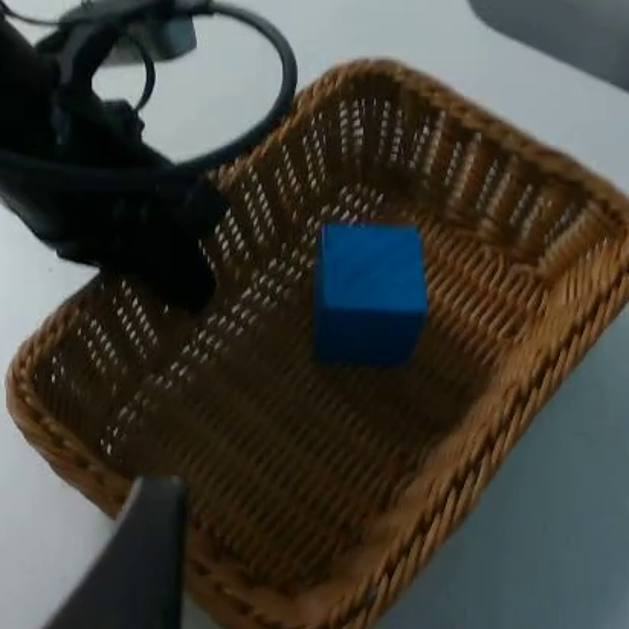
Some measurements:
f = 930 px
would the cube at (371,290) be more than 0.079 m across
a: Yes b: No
b
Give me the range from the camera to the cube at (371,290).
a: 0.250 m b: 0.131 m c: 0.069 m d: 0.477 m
d
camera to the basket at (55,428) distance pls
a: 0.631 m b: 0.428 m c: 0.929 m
b
